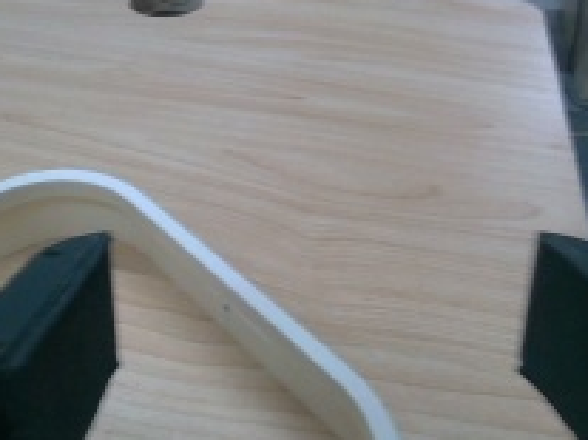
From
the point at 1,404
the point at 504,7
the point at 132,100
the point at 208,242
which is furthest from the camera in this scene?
the point at 504,7

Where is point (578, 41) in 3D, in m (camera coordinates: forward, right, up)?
(1.539, 0.691, 0.436)

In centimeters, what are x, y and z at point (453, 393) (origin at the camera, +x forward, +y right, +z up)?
(19.9, 5.1, -5.6)

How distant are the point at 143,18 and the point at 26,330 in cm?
36.1

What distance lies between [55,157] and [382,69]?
18.7 cm

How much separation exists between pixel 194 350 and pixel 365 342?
0.058 metres

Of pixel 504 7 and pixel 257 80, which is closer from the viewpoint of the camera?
pixel 257 80

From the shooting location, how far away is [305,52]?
1.211ft

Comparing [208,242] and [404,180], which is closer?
[208,242]

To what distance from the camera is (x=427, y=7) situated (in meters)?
0.426

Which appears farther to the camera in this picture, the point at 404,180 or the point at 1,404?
the point at 404,180

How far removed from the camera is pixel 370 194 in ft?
0.893

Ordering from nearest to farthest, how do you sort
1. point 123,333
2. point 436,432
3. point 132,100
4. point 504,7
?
point 436,432, point 123,333, point 132,100, point 504,7

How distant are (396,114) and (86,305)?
260mm

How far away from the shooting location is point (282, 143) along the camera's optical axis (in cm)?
29.7

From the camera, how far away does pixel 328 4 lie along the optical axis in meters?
0.422

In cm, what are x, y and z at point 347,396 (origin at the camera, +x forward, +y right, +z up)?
(16.2, 1.4, -4.6)

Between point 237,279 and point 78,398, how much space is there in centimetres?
10.8

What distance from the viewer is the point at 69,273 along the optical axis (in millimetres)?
84

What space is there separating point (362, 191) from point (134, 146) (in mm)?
109

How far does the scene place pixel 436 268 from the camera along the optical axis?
241mm

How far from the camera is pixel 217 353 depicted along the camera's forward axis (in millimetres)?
204

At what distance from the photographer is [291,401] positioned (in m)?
0.192
